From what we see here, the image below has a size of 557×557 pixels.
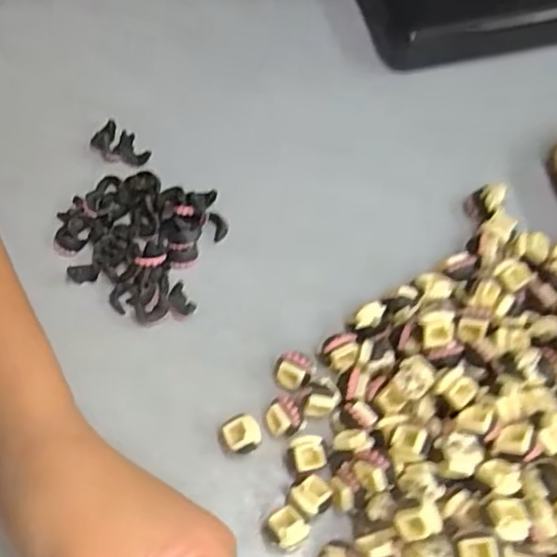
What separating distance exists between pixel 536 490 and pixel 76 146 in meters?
0.273

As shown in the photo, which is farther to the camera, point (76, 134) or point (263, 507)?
point (76, 134)

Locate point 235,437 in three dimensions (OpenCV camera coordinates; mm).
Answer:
(-18, 66, 264)

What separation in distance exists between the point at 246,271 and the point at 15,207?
0.123 m

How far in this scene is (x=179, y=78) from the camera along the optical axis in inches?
15.47

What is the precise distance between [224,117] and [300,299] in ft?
0.402

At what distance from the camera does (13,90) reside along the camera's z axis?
37.2 centimetres

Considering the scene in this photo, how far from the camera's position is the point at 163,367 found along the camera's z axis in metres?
0.287

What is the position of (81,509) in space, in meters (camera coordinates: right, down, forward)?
(-0.063, 0.074, 0.193)

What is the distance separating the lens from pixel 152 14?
418 millimetres

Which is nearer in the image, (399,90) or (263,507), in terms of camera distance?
(263,507)

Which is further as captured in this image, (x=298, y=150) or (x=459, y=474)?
(x=298, y=150)

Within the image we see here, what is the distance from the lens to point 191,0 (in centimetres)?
42.6

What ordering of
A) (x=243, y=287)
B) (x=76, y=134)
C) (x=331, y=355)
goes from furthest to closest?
(x=76, y=134) > (x=243, y=287) > (x=331, y=355)

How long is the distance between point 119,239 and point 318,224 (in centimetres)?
9.9

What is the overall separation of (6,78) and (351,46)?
198 millimetres

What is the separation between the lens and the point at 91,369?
0.281 meters

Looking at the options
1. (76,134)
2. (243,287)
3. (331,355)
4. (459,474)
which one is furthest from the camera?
(76,134)

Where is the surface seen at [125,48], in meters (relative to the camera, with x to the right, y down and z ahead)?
(-0.093, -0.132, 0.400)

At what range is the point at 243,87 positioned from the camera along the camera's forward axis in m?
0.395

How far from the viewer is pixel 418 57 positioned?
398 millimetres

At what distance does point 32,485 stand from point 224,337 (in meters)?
0.128

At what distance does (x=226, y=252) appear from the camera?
33.0 centimetres
